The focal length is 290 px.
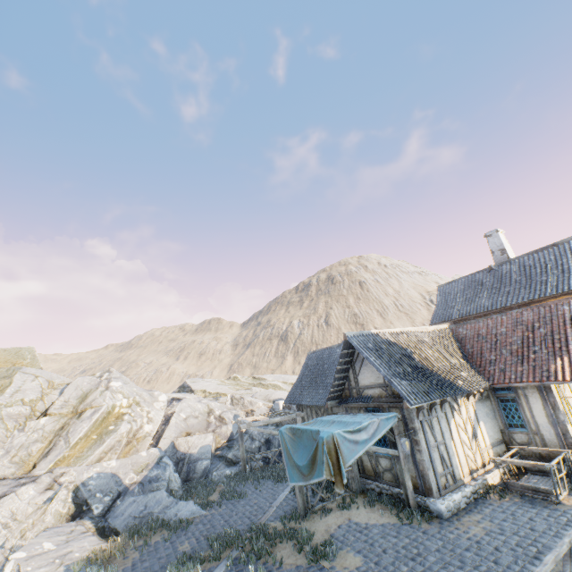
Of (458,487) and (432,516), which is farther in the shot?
(458,487)

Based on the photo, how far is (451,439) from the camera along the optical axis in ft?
35.5

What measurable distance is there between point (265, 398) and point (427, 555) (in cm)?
2145

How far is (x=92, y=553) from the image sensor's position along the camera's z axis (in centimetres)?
991

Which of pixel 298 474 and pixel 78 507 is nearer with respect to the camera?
pixel 298 474

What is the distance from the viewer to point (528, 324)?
1275 cm

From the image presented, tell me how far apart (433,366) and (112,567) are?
13599 millimetres

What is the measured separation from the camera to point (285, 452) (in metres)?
10.9

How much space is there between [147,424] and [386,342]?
636 inches

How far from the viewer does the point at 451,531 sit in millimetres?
8383

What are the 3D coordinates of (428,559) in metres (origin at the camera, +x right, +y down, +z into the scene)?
(3.67, 7.05, 7.36)

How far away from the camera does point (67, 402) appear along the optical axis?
723 inches

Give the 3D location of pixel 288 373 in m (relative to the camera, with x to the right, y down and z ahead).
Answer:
(0.55, 21.37, 70.12)

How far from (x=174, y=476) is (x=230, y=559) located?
7982mm

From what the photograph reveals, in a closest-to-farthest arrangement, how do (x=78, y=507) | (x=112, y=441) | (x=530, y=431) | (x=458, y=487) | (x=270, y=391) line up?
(x=458, y=487) < (x=530, y=431) < (x=78, y=507) < (x=112, y=441) < (x=270, y=391)

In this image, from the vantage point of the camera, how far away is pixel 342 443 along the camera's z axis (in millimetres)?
9055

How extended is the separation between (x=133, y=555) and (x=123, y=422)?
359 inches

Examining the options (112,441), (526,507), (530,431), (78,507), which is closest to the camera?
(526,507)

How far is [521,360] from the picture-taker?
12062 millimetres

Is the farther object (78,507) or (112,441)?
(112,441)

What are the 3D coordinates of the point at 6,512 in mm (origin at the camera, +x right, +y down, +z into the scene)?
(-12054, 9779, 12344)

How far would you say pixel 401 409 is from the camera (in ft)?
35.2

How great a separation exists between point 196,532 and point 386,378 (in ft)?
30.2
